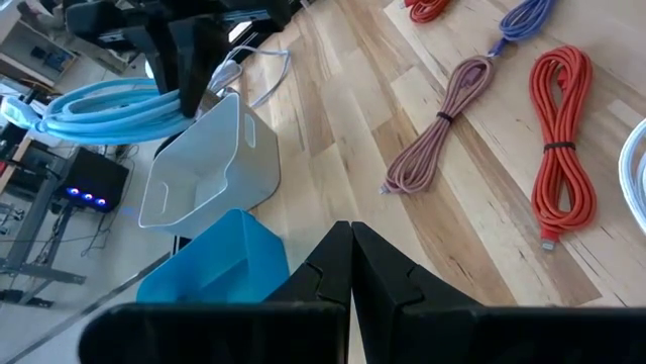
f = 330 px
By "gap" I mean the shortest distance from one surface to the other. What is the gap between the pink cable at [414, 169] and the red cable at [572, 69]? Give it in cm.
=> 3.6
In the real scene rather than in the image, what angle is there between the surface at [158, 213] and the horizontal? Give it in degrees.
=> 83
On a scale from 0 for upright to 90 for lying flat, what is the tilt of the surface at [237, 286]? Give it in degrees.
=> 86
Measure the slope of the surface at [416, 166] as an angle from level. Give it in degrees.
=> 10
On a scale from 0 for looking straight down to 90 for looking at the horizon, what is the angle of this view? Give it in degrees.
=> 48
